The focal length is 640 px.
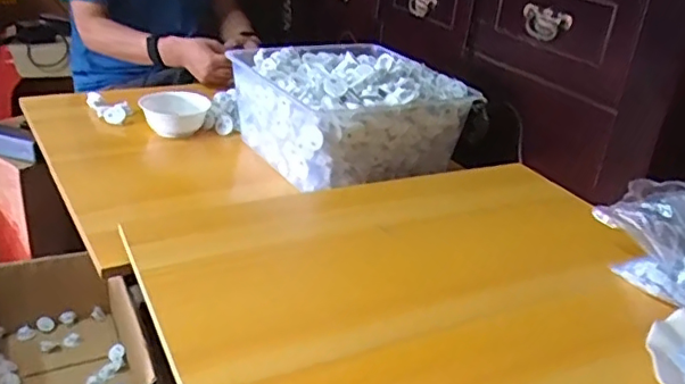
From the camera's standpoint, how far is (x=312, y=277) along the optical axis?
2.120 ft

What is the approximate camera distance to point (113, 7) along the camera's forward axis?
1.417 meters

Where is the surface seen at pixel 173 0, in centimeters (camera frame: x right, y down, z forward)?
(-40.2, -45.7, 151.8)

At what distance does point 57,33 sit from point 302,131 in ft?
3.888

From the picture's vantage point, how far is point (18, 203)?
138.3 cm

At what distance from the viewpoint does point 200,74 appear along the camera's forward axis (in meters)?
1.311

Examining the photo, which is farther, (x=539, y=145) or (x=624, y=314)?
(x=539, y=145)

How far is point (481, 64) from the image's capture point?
41.97 inches

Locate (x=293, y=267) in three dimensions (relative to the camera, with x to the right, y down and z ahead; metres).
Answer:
(-0.051, 0.078, 0.656)

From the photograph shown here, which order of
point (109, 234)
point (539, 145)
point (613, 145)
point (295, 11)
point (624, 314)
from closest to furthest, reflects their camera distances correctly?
point (624, 314), point (109, 234), point (613, 145), point (539, 145), point (295, 11)

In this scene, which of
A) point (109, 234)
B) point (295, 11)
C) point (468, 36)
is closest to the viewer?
point (109, 234)

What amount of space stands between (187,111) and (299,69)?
217 mm

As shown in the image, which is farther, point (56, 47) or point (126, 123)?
point (56, 47)

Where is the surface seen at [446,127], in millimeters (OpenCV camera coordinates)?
(160, -99, 979)

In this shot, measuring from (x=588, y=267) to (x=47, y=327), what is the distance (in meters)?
1.094

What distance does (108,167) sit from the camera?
3.288ft

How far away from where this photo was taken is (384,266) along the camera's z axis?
0.680 m

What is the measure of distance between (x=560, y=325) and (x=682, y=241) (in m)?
0.190

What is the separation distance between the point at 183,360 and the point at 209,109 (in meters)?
0.658

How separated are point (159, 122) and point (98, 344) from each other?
53.7 centimetres

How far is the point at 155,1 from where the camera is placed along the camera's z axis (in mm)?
1481

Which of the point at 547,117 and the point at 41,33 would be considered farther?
the point at 41,33

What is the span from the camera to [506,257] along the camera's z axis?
28.49 inches
